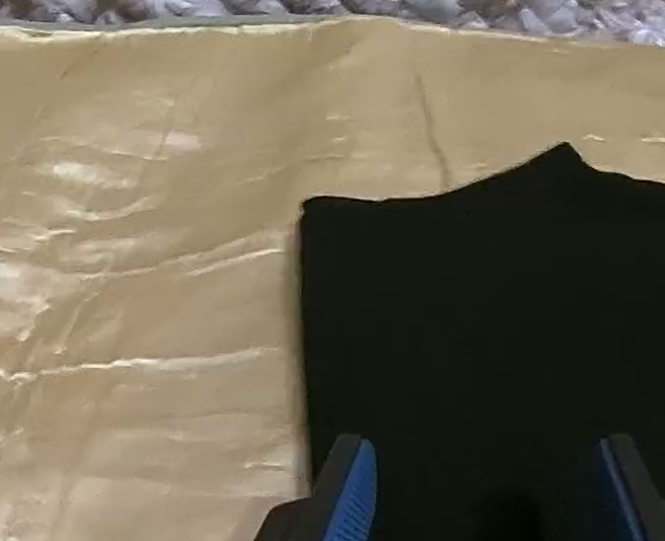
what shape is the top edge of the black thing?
mostly flat on the left, rising to a pointed peak
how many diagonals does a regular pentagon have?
a regular pentagon has five diagonals.
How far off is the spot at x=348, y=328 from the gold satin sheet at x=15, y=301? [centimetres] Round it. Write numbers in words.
fourteen centimetres
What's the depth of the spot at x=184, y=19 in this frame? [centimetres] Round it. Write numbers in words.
forty-five centimetres
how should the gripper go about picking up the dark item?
pinch it gently at a raised edge or corner and lift slowly so it doesn't drag the layer underneath.
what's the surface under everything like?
it's a shiny, wrinkled gold-tan sheet that looks like satiny fabric.
